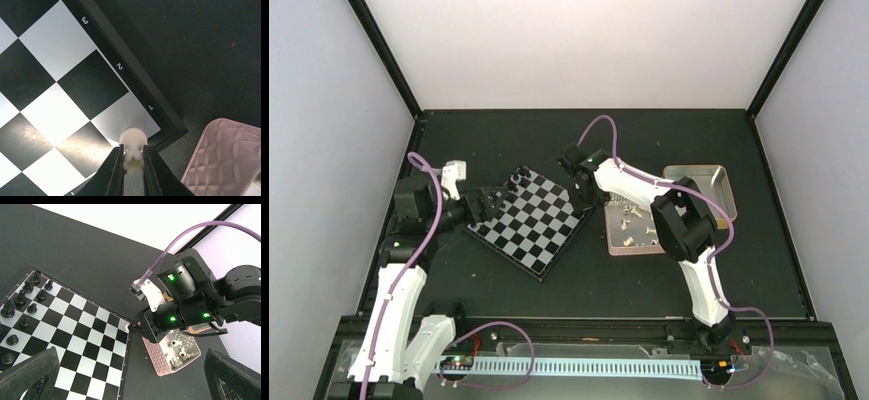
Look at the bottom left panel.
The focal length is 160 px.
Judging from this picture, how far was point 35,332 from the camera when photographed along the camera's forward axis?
0.281 metres

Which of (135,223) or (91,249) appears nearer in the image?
(91,249)

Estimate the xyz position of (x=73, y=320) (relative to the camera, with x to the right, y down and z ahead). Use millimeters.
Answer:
(-120, 38, 334)

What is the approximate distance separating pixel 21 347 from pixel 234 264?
2.873 ft

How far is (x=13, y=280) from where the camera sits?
315 mm

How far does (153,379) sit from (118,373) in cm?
11.5

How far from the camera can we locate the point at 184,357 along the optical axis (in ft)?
1.647

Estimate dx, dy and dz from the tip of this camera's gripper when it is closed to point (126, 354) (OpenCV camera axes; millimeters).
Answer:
(-11, 87, 278)

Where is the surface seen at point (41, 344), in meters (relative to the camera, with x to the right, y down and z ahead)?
(-0.156, 0.072, 0.276)

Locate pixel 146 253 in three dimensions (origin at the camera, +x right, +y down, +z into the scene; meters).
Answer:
(0.067, -0.219, 0.717)

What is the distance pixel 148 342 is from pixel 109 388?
165mm

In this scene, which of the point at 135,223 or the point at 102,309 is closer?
the point at 102,309

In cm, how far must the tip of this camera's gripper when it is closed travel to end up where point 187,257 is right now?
17.9

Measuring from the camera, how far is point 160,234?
2.532 ft

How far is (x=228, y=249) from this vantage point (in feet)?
2.541

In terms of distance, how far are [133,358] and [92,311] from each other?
156mm

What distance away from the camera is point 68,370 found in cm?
28.1

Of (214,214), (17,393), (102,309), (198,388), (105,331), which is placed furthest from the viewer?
(214,214)

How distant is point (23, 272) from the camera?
1.101 feet

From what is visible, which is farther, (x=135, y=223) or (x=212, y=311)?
(x=135, y=223)

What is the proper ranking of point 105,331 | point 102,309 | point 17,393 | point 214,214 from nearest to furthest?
point 17,393, point 105,331, point 102,309, point 214,214

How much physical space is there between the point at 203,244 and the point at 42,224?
77.5cm

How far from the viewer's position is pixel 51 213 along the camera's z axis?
47.8cm

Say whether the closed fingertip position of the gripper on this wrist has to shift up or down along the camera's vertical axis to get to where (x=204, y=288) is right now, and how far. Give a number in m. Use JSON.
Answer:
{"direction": "up", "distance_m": 0.054}

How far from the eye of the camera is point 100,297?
1.416ft

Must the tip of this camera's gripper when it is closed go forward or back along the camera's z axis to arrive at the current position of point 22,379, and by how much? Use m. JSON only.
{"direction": "back", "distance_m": 0.030}

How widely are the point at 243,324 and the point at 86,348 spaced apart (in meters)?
0.729
